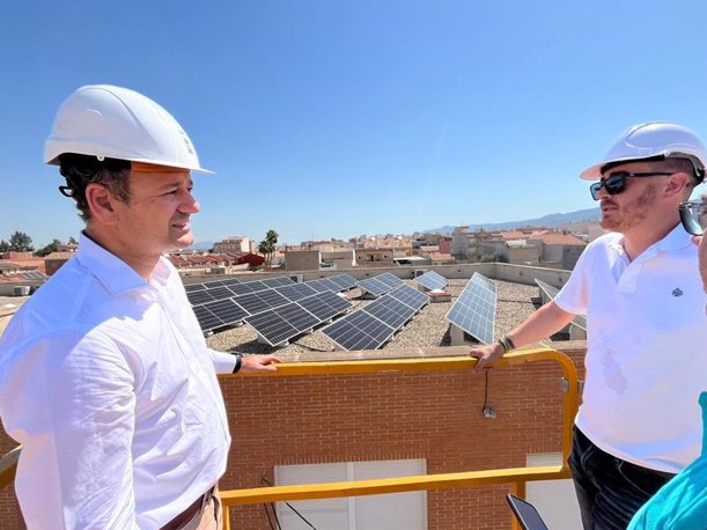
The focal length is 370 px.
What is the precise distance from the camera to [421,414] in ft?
16.6

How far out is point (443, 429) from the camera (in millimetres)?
5159

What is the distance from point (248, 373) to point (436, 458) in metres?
3.99

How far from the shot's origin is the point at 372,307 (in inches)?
392

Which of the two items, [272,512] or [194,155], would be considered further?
[272,512]

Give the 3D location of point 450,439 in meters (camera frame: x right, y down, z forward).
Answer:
(1.36, 2.45, 5.22)

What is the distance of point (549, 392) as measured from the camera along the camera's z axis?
549cm

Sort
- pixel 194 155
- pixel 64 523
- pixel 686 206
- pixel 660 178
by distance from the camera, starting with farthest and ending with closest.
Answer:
pixel 660 178 > pixel 194 155 > pixel 686 206 > pixel 64 523

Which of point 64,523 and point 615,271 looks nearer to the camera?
point 64,523

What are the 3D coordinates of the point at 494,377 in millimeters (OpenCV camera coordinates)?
(2042, 1645, 5415)

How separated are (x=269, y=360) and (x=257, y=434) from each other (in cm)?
316

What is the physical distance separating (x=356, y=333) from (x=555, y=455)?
3918mm

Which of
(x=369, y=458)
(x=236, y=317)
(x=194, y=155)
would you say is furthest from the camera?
(x=236, y=317)

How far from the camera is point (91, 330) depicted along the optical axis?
1.00 m

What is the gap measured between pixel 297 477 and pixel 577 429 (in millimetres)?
4208

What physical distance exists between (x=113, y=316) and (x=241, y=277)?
64.5 feet

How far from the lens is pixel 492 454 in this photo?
17.8ft

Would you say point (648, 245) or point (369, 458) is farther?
point (369, 458)

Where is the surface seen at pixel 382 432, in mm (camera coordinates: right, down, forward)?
(386, 2284, 5037)

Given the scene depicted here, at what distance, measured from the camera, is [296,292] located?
1239 centimetres

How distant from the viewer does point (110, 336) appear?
1049 millimetres

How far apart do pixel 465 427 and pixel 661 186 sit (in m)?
4.26

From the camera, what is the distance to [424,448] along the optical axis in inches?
202
